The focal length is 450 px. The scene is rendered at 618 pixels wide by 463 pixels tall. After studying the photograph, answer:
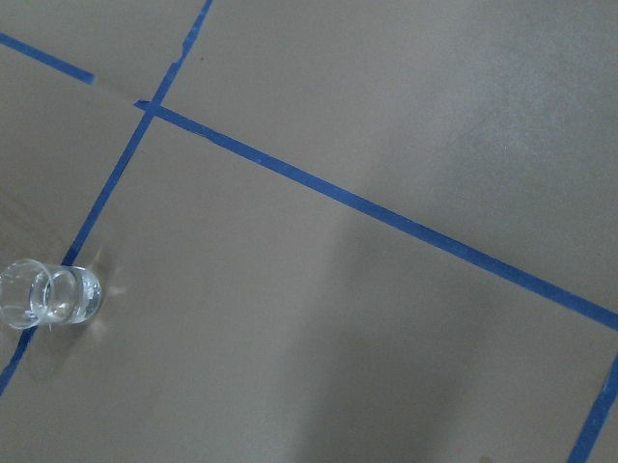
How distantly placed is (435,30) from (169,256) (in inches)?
10.84

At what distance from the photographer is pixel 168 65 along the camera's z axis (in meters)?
0.392

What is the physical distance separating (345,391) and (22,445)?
0.271 metres

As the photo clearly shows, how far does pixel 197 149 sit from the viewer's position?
14.65 inches

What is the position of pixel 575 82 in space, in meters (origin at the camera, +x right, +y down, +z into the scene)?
(0.189, -0.105, 0.317)

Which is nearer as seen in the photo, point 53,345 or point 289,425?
point 289,425

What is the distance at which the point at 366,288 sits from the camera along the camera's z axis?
1.066ft

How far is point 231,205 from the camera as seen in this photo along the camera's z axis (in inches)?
14.08

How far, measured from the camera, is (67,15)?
1.394 ft

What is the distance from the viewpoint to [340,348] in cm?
32.2

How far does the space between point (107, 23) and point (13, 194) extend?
0.179 metres

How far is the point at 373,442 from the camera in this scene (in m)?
0.307

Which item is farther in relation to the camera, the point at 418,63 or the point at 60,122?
the point at 60,122

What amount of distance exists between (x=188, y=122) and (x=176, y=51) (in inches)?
2.74

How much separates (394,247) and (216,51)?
22.6cm

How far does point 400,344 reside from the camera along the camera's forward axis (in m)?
0.314

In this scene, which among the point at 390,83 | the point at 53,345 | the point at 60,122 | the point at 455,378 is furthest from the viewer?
the point at 60,122

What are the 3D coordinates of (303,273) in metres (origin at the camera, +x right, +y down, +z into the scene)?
(-0.005, 0.033, 0.336)

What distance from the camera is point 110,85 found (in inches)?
15.79

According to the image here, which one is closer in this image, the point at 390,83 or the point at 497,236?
the point at 497,236

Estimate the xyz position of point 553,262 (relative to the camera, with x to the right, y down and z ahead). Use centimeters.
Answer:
(16.5, 2.2, 30.2)

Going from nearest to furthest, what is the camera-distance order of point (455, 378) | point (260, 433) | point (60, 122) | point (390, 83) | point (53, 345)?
point (455, 378) < point (260, 433) < point (390, 83) < point (53, 345) < point (60, 122)

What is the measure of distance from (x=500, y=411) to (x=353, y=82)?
260 mm
